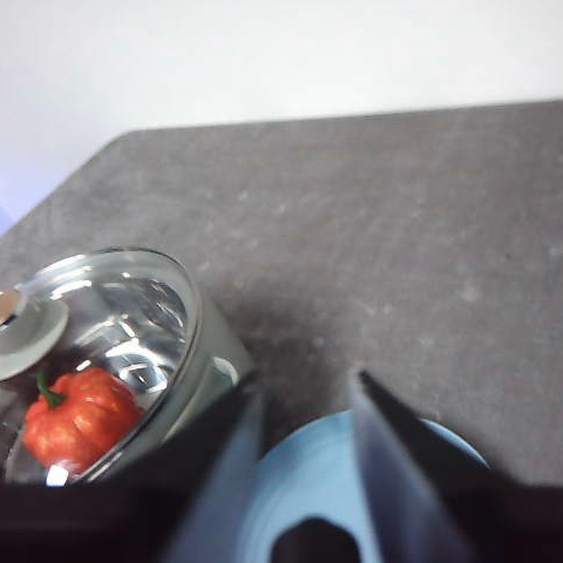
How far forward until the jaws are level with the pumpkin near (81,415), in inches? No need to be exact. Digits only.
8
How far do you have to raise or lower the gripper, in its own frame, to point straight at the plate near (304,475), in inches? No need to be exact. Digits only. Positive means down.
8
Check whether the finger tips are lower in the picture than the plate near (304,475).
no
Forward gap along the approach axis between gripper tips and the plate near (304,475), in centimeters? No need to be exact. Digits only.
20
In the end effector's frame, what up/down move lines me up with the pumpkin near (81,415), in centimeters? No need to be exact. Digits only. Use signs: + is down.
16
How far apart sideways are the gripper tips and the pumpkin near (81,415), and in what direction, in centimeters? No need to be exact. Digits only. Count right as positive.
-16
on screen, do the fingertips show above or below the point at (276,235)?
below
